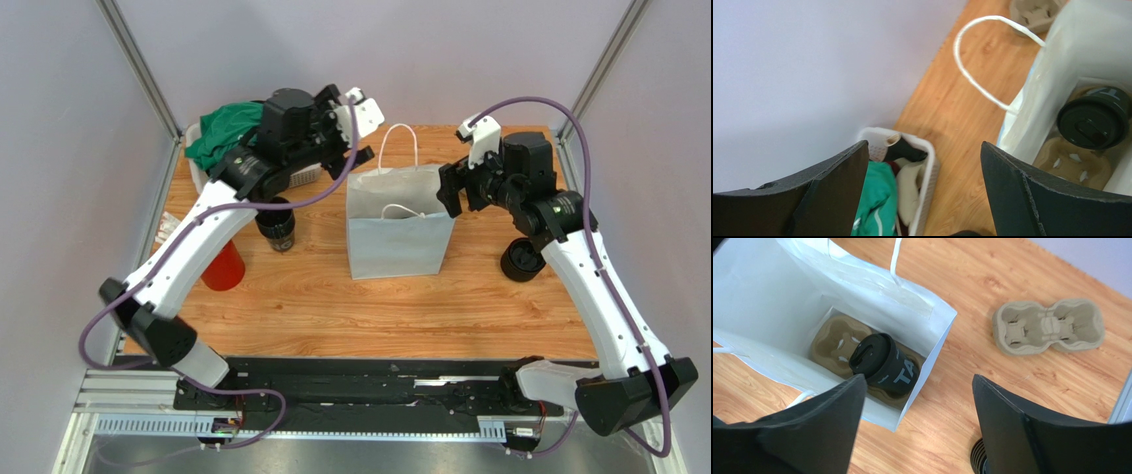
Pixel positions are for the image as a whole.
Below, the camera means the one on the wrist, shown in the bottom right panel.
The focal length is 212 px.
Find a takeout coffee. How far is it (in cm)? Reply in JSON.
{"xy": [883, 364], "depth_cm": 31.5}
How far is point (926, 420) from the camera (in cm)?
42.4
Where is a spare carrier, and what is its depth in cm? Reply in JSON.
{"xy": [1048, 326], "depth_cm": 40.4}
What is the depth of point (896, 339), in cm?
40.5
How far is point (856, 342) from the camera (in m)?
0.440
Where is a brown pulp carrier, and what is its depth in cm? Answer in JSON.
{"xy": [831, 339], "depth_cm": 41.2}
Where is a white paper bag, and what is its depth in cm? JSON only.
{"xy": [929, 311], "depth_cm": 21.7}
